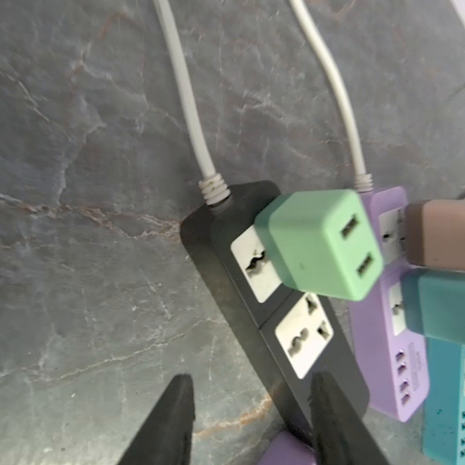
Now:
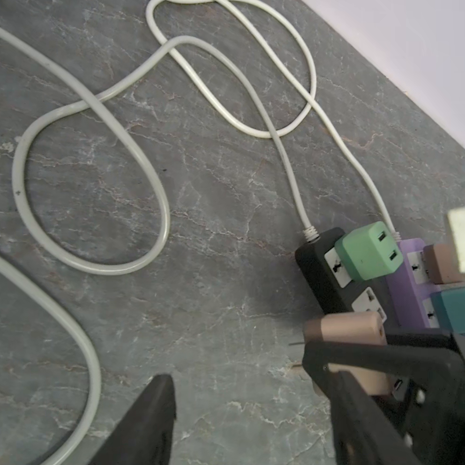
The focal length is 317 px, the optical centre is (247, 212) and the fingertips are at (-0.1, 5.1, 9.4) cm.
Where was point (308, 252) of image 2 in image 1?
[204, 232]
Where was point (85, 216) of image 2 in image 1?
out of view
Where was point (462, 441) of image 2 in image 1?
out of view
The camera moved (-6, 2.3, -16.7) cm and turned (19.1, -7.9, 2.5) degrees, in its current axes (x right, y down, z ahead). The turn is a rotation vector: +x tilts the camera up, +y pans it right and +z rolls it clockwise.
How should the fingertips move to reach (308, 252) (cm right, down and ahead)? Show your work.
Match in image 1: (204, 232)
Lens distortion: small
Without the rotation = (204, 232) rotated by (-19.1, 7.9, -2.5) degrees = (250, 345)
Disparity in y = 345 - 252 = 93 px
Pixels from centre = 345 - 212 = 133 px
Depth = (focal length * move down - pixels from centre * move ahead) / disparity = (317 * 2.3 - 133 * (-16.7)) / 93 = (729.1 - (-2221.1)) / 93 = 2950.2 / 93 = 31.7 cm
Right of the camera: about 6.1 cm
Down from the camera: about 3.8 cm
Offset = (right, down, depth) - fingertips = (6.1, 3.8, 31.7) - (-0.1, 5.1, 9.4) = (6.2, -1.3, 22.3) cm
Between the fingers? no
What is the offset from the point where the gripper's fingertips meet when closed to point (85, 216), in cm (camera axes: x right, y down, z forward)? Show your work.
Match in image 1: out of view, so can't triangulate
Depth by eye: about 24.2 cm
Right of the camera = (x - centre x) * depth / focal length = (85 - 247) * 24.2 / 317 = -12.4 cm
Down from the camera = (y - centre y) * depth / focal length = (216 - 212) * 24.2 / 317 = 0.3 cm
Offset = (right, down, depth) - fingertips = (-12.4, 0.3, 24.2) - (-0.1, 5.1, 9.4) = (-12.3, -4.8, 14.8) cm
Between the fingers? no
